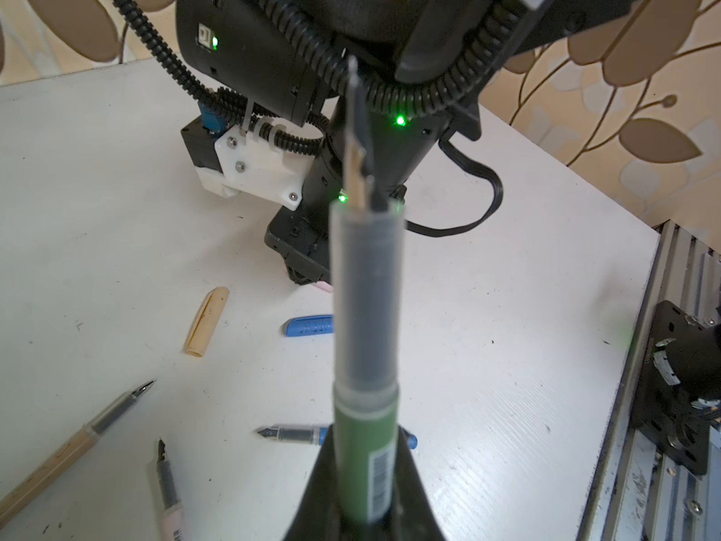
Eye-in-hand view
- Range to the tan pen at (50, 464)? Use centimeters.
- 19.6 centimetres
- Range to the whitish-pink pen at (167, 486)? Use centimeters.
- 20.0 centimetres
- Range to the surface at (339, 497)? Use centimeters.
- 6.4 centimetres
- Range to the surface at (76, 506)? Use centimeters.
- 19.2 centimetres
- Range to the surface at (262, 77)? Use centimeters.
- 14.2 centimetres
